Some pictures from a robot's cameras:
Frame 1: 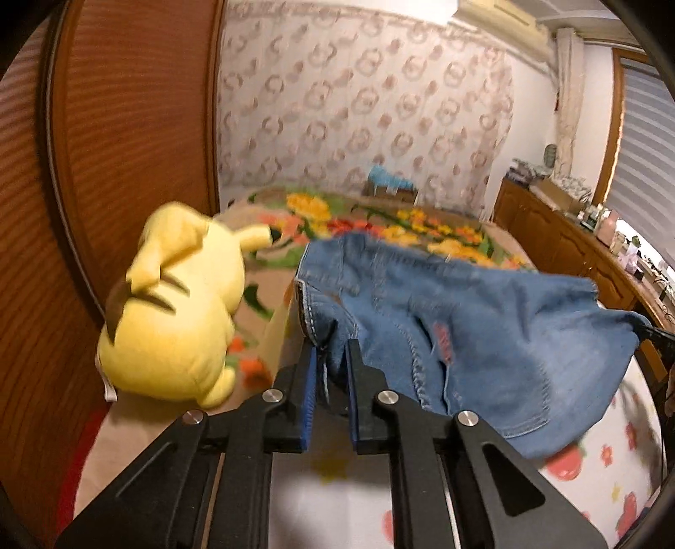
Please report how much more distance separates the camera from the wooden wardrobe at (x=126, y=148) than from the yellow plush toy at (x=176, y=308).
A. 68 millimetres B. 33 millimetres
A
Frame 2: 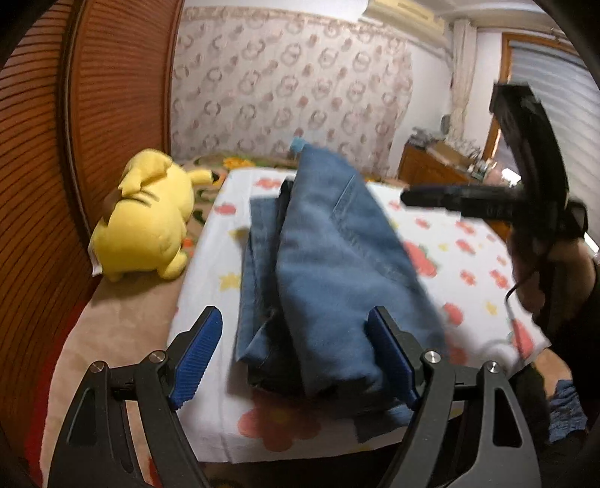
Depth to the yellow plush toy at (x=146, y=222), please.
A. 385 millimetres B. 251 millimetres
A
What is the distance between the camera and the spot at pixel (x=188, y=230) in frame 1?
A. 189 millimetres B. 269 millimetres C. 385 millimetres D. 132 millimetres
C
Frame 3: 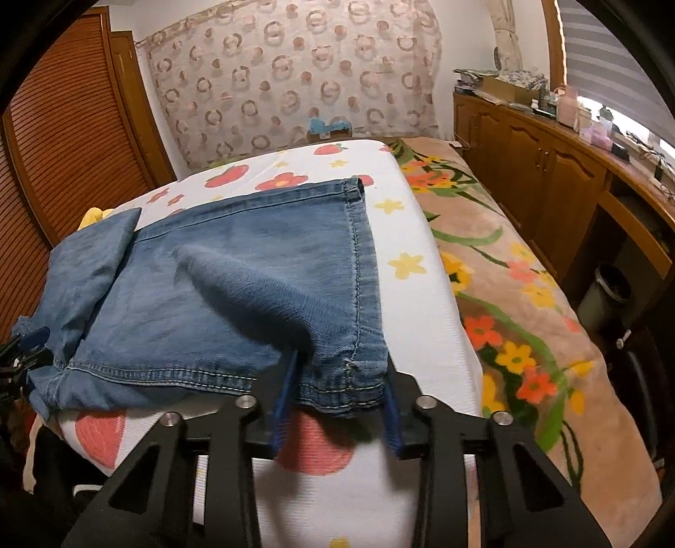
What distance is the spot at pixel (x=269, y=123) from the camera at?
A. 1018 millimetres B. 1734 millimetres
B
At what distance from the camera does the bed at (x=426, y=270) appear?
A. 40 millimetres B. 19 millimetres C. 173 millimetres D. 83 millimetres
C
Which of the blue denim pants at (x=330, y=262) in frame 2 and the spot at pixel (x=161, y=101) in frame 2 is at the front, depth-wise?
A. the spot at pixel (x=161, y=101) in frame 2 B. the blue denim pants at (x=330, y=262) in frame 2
B
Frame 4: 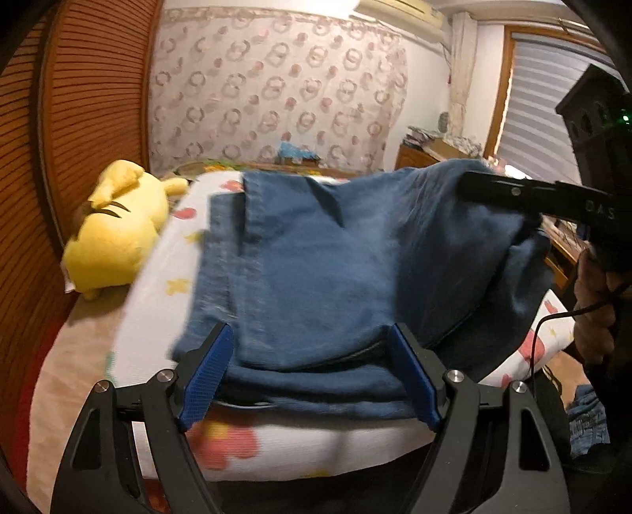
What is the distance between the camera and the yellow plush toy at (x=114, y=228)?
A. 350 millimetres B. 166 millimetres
A
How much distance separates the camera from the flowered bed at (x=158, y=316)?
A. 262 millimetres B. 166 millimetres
B
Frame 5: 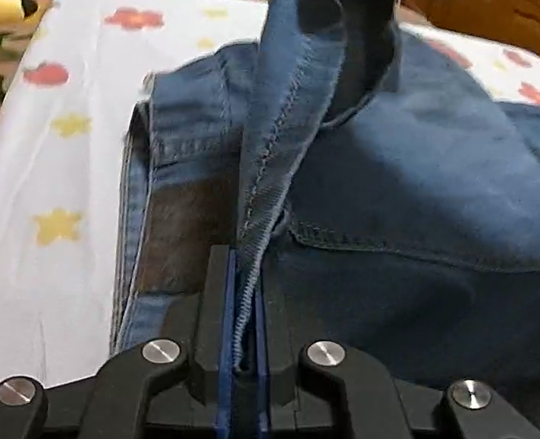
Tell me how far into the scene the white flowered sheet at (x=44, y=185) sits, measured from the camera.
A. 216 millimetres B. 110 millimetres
A
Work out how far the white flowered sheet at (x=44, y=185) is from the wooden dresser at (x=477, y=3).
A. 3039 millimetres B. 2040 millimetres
B
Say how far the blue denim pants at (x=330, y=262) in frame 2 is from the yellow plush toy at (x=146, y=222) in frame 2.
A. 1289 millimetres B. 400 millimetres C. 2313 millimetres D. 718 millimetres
B
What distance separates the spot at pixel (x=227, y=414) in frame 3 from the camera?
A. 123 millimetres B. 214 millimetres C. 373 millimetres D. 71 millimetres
D
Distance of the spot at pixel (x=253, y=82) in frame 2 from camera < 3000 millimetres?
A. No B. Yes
B
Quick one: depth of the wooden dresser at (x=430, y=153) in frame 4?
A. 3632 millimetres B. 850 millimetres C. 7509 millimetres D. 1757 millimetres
D
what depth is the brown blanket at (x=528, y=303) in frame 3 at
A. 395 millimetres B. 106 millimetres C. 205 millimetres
A
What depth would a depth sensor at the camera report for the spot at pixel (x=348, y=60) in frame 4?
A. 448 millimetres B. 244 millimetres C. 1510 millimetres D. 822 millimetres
C
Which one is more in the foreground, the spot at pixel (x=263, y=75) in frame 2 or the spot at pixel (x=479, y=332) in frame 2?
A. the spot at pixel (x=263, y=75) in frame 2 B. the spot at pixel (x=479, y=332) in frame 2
B
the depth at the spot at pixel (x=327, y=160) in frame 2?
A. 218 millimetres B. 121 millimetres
A
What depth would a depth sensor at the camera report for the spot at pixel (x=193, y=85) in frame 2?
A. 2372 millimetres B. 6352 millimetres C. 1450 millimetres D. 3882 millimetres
C
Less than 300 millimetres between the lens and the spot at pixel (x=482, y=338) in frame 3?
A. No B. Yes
A
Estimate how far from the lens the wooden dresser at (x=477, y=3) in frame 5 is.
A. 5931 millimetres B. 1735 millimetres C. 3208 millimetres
B
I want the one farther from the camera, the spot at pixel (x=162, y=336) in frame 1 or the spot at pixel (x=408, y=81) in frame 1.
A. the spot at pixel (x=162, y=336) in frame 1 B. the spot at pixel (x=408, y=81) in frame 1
B
